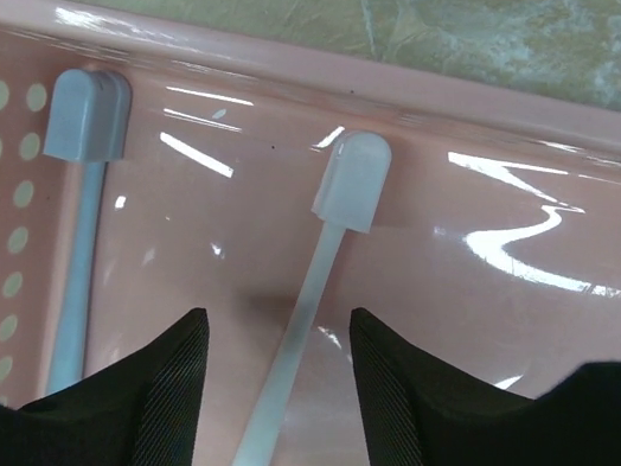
Quick check: fingertips to the pink basket @ 565,247, along the approach axis, how far, in mm?

~15 mm

how far left-right is the pink basket @ 565,247 relative to the hand
[mm]

Right: 85 mm

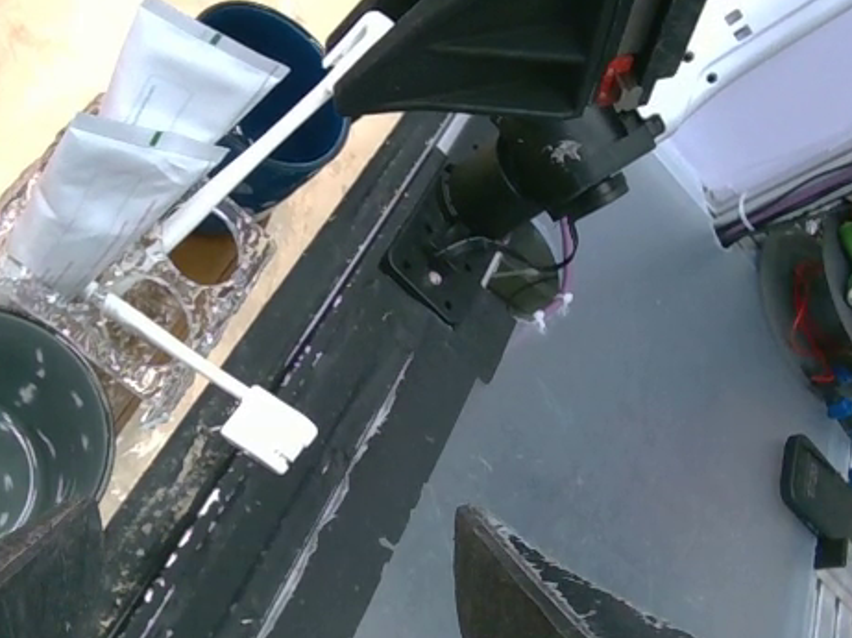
Quick check: fingertips to the blue mug @ 254,23, along the approach axis, how far, in mm?

~312 mm

how far left-right is the blue mug @ 254,23 relative to the hand
[mm]

Left: 23 mm

